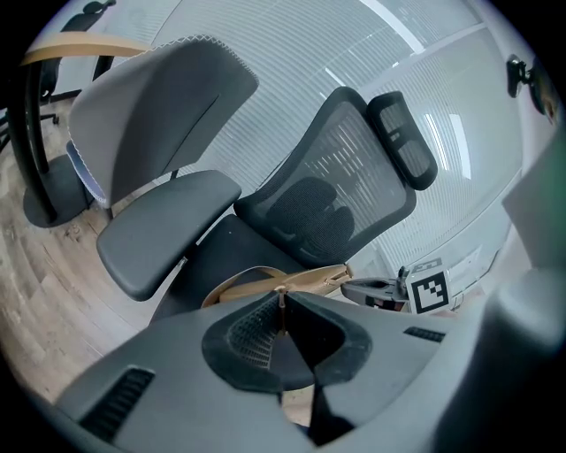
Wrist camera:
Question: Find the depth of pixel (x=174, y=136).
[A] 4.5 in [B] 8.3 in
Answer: B

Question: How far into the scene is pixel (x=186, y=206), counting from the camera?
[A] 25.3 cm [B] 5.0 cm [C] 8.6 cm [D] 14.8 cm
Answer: D

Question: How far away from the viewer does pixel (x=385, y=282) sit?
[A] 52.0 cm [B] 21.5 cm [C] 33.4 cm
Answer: B

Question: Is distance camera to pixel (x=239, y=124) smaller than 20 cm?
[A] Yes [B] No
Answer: B

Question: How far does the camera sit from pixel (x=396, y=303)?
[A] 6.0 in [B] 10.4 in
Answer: A

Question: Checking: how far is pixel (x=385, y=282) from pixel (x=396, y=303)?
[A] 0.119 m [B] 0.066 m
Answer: B

